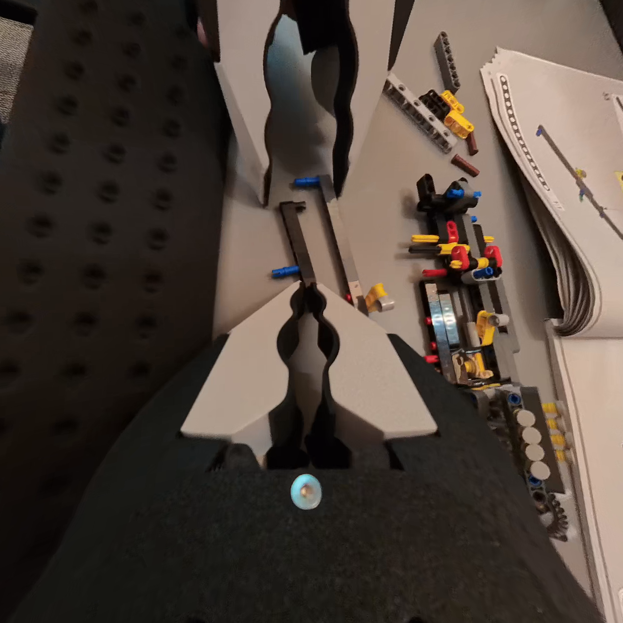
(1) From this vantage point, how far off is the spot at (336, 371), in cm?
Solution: about 8.1 cm
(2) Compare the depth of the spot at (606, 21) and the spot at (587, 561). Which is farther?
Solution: the spot at (606, 21)
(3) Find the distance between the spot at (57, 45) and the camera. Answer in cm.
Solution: about 13.3 cm
